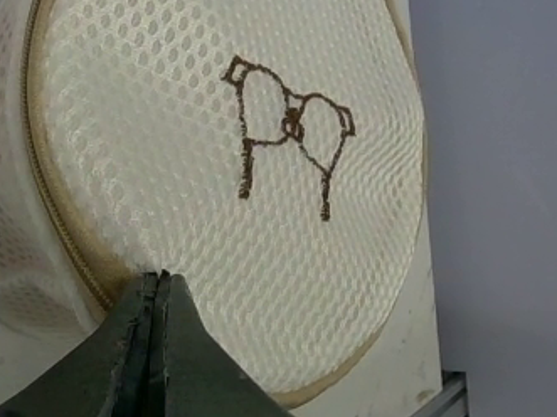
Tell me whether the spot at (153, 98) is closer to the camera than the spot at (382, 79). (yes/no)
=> Yes
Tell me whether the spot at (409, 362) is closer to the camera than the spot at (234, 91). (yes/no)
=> No
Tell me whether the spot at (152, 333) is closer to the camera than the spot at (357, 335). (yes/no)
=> Yes
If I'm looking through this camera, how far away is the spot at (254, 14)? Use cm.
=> ~18.3 cm
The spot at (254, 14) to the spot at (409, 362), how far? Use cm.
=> ~51.7 cm
